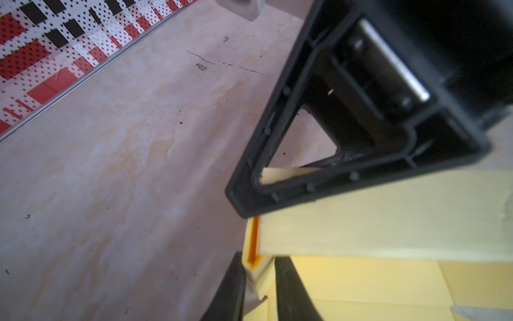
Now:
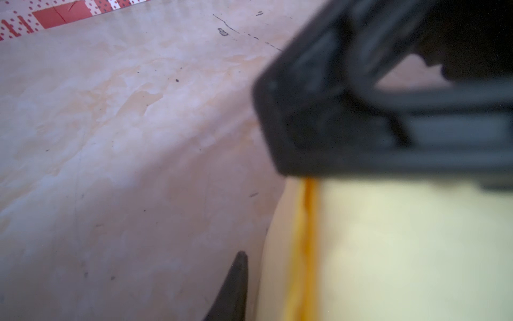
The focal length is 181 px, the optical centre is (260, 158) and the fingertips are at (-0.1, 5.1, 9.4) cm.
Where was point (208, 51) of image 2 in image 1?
[196, 88]
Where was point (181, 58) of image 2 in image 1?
[177, 102]
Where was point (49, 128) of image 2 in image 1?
[100, 191]
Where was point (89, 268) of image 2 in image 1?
[177, 274]
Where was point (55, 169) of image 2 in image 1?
[122, 219]
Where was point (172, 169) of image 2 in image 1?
[205, 193]
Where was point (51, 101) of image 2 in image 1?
[90, 169]
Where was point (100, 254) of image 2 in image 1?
[180, 263]
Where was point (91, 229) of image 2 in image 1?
[167, 250]
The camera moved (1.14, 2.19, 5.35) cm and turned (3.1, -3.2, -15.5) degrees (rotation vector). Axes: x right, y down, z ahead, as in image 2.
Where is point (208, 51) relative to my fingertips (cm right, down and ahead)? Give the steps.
Same point in image 1: (196, 88)
Lens distortion: small
With the camera's turn undone = (196, 88) rotated by (-3.1, 3.2, 15.5) degrees = (227, 87)
Shift in y = 87 - 51 = 36 px
Pixels from centre = 87 - 158 = -71 px
Depth = (focal length × move down - pixels from centre × move ahead) / shift = (181 × 2.19 - (-71) × 5.35) / 36 = (396.39 - (-379.85)) / 36 = 776.24 / 36 = 21.6 cm
Right of the camera ≈ -6.2 cm
Down from the camera ≈ -12.0 cm
Offset = (right, down, depth) - fingertips = (-6.2, -12.0, 21.6) - (-0.1, 5.1, 9.4) = (-6.1, -17.1, 12.2) cm
Between the fingers? no
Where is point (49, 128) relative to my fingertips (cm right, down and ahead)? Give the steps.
Same point in image 1: (100, 191)
Lens distortion: small
With the camera's turn undone = (100, 191) rotated by (-3.1, 3.2, 15.5) degrees = (112, 158)
Shift in x = 112 - 49 = 63 px
Pixels from centre = 112 - 260 = -148 px
Depth = (focal length × move right - pixels from centre × move ahead) / shift = (181 × 1.14 - (-148) × 5.35) / 63 = (206.34 - (-791.8)) / 63 = 998.14 / 63 = 15.8 cm
Right of the camera = (x - centre x) × depth / focal length = (49 - 260) × 15.8 / 181 = -18.4 cm
Down from the camera = (y - centre y) × depth / focal length = (128 - 158) × 15.8 / 181 = -2.6 cm
Offset = (right, down, depth) - fingertips = (-18.4, -2.6, 15.8) - (-0.1, 5.1, 9.4) = (-18.3, -7.7, 6.4) cm
Between the fingers? no
